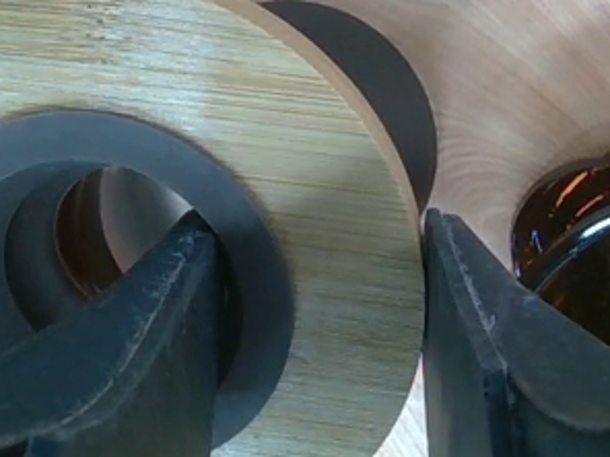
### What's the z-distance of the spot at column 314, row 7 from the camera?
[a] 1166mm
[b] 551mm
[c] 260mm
c

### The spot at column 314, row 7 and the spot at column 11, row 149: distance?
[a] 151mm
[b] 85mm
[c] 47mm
a

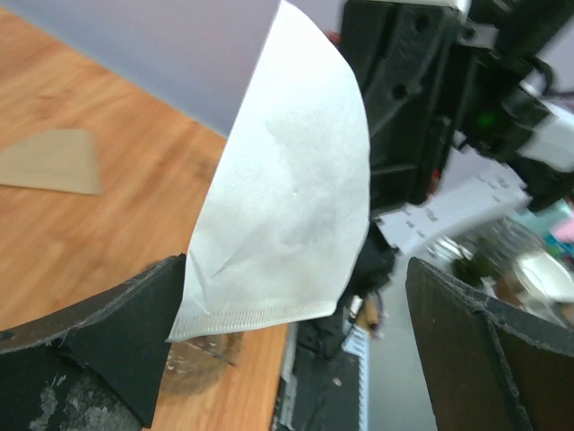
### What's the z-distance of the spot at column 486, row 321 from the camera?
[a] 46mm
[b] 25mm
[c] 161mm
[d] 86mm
d

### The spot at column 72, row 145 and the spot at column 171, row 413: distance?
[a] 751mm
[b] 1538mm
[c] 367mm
c

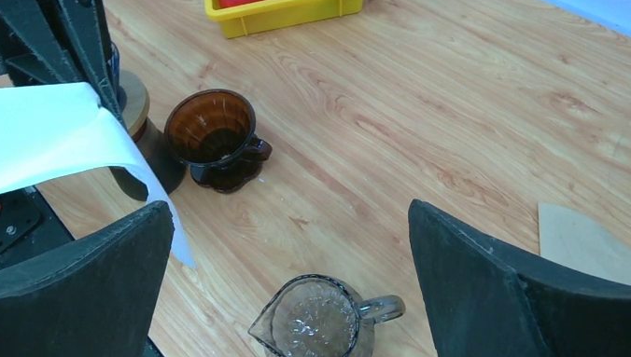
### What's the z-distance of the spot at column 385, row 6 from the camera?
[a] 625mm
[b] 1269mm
a

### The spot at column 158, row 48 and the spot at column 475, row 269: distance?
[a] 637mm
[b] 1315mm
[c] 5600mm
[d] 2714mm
a

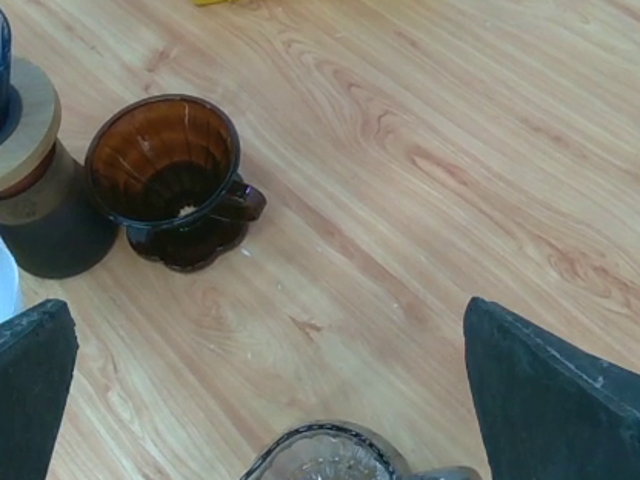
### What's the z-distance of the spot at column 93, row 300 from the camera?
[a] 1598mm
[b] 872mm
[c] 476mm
c

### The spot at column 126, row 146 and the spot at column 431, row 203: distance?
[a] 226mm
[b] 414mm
a

